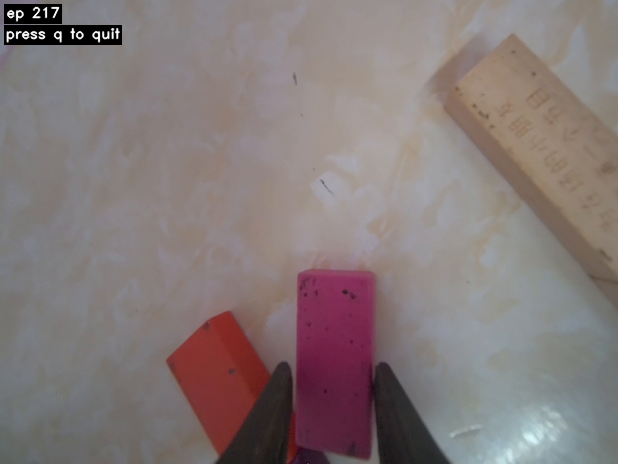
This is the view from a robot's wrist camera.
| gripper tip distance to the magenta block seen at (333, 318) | 2 centimeters |
